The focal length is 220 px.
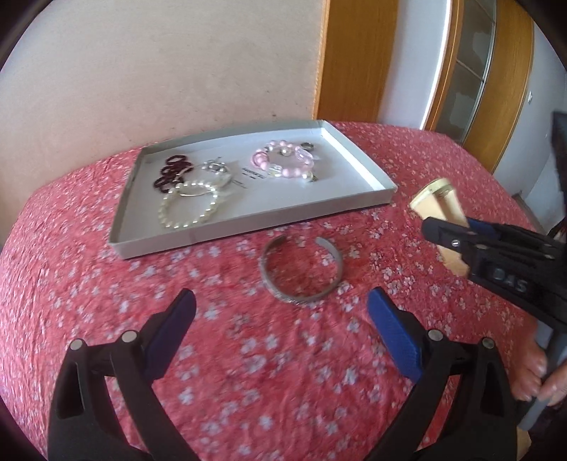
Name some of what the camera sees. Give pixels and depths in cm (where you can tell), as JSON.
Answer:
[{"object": "pink bead bracelet", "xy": [284, 161]}, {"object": "pearl bracelet", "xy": [188, 209]}, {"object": "shallow white tray", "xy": [354, 160], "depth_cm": 27.9}, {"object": "open metal cuff", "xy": [301, 273], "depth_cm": 17.4}]

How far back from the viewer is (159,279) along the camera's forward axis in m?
0.163

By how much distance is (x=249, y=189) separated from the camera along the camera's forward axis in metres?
0.242

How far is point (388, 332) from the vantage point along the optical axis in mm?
82

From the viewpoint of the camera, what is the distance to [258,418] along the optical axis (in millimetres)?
100

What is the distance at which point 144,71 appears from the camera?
0.778 ft

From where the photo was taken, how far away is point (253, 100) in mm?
352

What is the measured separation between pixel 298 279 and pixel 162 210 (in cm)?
16.0

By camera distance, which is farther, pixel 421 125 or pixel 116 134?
pixel 421 125

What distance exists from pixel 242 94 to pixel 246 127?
9.7cm

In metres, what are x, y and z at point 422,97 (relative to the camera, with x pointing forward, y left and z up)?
(0.412, -0.382, 0.362)

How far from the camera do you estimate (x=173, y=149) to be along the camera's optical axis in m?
0.287

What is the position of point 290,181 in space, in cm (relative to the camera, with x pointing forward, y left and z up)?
(25.4, -1.1, 6.0)

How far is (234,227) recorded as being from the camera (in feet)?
0.610

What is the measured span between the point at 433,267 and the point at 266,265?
0.556 feet

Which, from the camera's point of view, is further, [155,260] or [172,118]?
[172,118]

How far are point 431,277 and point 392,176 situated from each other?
16.3 centimetres

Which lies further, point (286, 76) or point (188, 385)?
point (286, 76)
